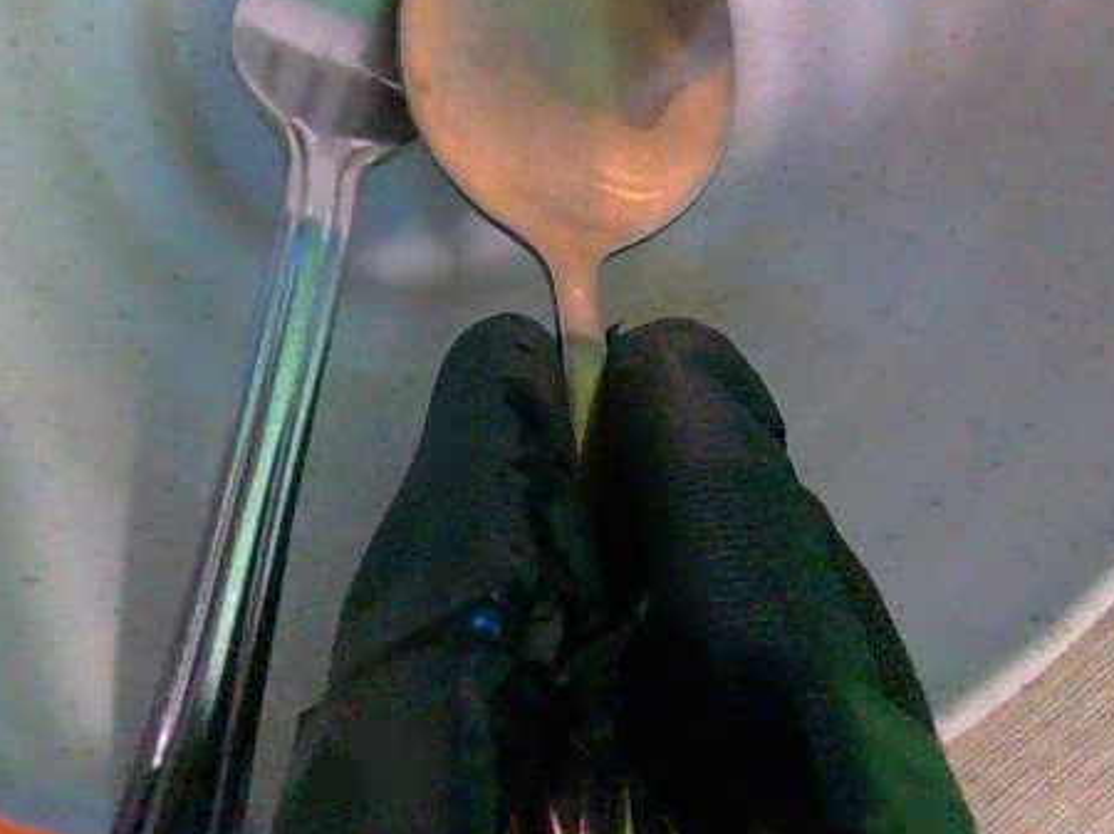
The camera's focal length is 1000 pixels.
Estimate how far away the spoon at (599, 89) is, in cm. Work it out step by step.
Actual span: about 3.7 cm
Edges: (443, 170), (732, 22)
Span in the image = sqrt((732 - 443)^2 + (170 - 22)^2) = 325 px
Depth = focal length * actual span / span in the image = 1000 * 3.7 / 325 = 11.4 cm
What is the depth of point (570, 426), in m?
0.080
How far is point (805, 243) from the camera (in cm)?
12.3
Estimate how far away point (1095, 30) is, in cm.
10.9
